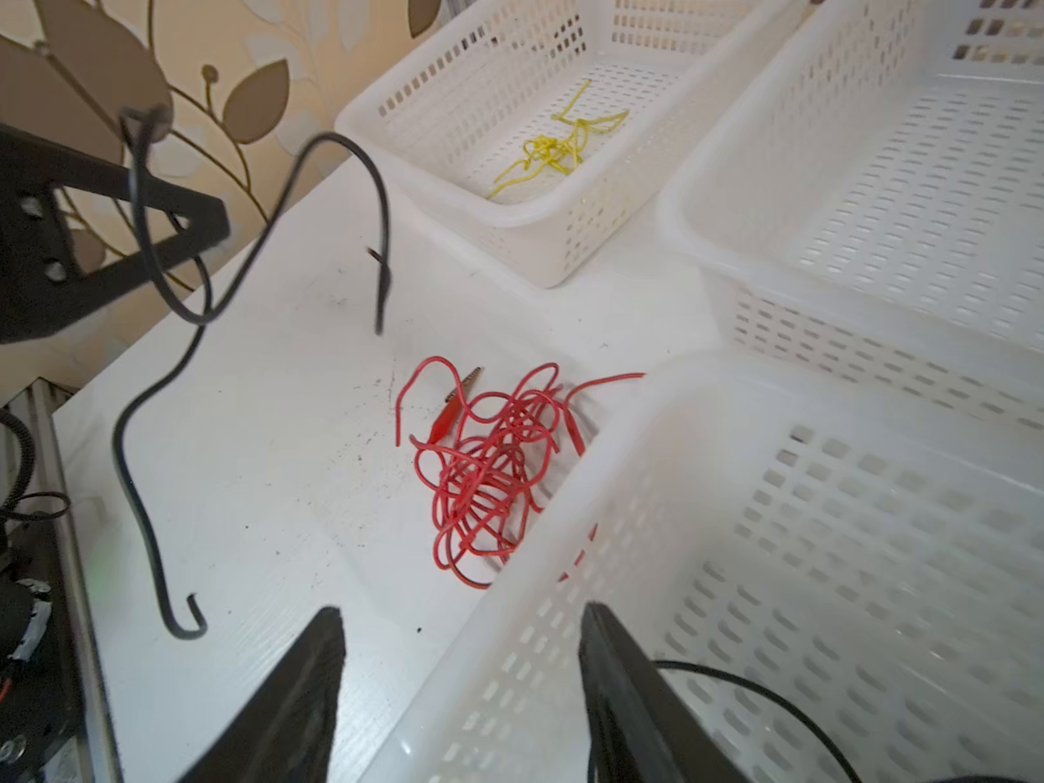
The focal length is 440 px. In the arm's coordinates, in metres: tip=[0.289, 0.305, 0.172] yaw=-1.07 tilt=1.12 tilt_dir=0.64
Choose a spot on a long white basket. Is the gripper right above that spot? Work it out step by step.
Long white basket: at (870, 197)
Spot straight below the gripper: (516, 663)
Offset right in the image ≈ 0.251 m
Offset up in the image ≈ 0.250 m
Image right, in the arm's axes = (cos(yaw), sin(yaw)) = (cos(-1.07), sin(-1.07)) = (0.480, -0.877)
Image up, in the arm's axes = (-sin(yaw), cos(yaw)) = (0.877, 0.480)
Move = offset right × image right + offset up × image up = 0.251 × (0.480, -0.877) + 0.250 × (0.877, 0.480) = (0.340, -0.100) m
New position = tip + move = (0.289, 0.305) + (0.340, -0.100) = (0.629, 0.205) m
Distance to move = √(0.340² + (-0.100)²) = 0.354 m
Lined up (within 0.02 m)? 0.354 ≥ 0.02, so no
